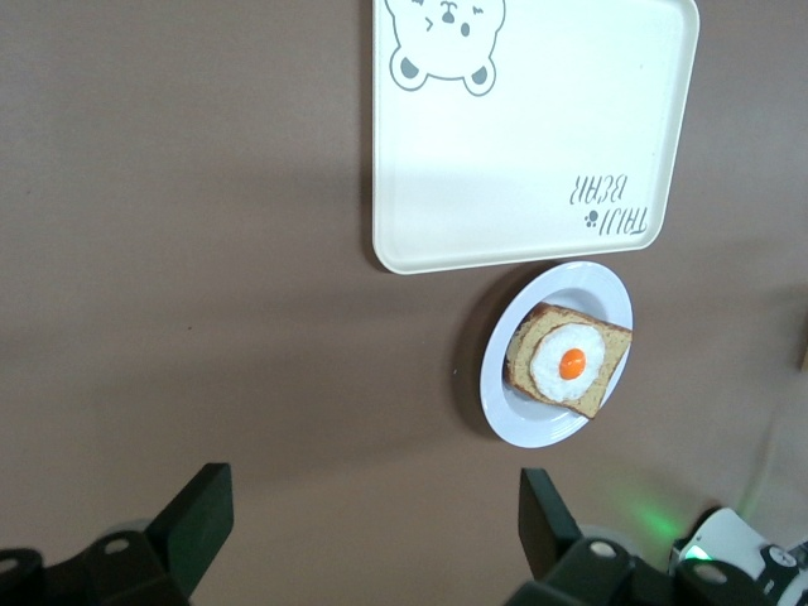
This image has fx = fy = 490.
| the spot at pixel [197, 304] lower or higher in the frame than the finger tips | higher |
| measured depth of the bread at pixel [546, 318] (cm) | 52.0 |
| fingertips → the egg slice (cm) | 41.0 |
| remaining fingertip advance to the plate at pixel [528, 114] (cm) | 32.0 |
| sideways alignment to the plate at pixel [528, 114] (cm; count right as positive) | 12.4 |
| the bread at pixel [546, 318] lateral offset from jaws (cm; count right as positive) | 15.6 |
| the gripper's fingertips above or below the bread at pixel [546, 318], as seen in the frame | below |
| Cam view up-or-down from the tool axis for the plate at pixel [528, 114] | up |
